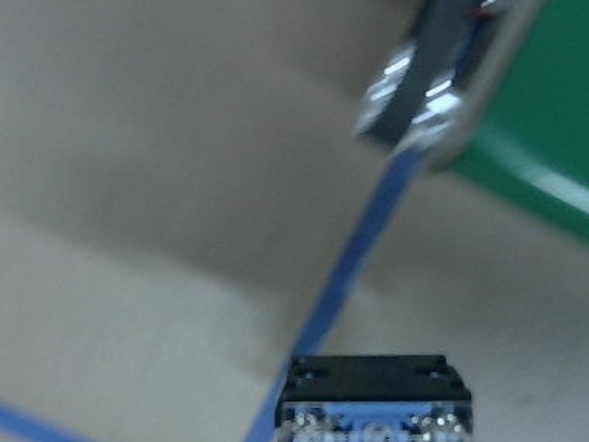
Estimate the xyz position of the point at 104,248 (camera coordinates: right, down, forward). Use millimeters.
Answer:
(-68, 10, 260)

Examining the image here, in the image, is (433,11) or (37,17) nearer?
(433,11)

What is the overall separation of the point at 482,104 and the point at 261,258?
0.349 ft

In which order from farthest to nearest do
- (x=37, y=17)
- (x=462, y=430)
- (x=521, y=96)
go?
(x=37, y=17), (x=521, y=96), (x=462, y=430)

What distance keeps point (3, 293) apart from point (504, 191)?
0.178 meters

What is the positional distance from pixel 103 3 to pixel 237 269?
4.08 inches

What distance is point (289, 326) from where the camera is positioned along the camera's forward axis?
266 mm

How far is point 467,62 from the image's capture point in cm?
19.4

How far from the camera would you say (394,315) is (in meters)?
0.267

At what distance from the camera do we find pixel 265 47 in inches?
10.01

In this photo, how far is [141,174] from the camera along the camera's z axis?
258mm

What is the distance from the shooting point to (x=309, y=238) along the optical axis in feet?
0.861

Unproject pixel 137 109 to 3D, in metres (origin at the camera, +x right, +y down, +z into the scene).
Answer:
(-0.055, -0.039, 0.255)

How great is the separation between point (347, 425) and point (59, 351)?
166 mm

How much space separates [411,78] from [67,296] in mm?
148

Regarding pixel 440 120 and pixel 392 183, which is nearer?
pixel 440 120

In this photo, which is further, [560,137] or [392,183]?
[392,183]

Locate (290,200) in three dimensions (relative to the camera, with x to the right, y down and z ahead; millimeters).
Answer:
(-1, -7, 261)

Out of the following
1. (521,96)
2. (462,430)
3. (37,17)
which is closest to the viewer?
(462,430)

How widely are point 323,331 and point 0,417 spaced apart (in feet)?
0.405

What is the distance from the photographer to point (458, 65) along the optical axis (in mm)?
194

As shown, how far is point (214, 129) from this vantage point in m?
0.257

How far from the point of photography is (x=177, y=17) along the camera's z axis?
0.252 meters
